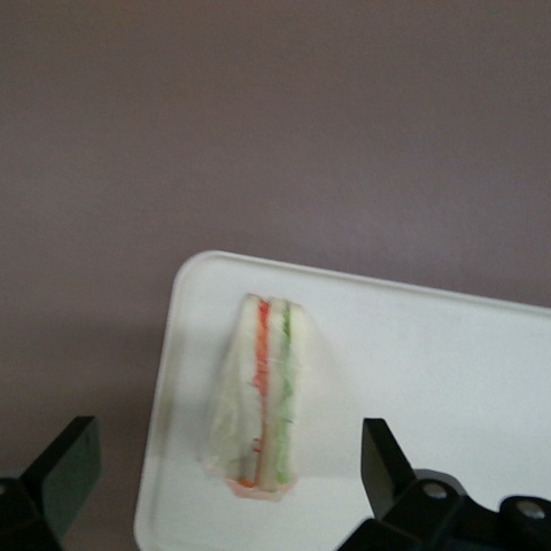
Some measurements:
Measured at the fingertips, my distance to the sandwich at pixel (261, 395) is 20.2 cm.
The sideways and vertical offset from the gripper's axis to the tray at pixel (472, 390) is 17.7 cm to the right and 6.6 cm down.
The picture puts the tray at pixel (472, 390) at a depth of 35.3 cm.
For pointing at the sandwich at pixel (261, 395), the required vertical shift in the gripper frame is down.
